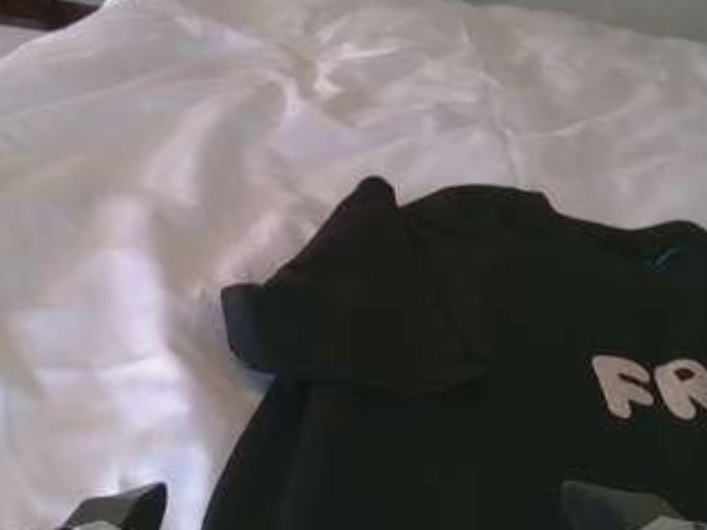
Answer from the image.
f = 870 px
viewer distance to the point at (169, 135): 68.4 centimetres.
black fabric pixel: (670, 334)
depth reading for the point at (321, 380): 40.3 centimetres.
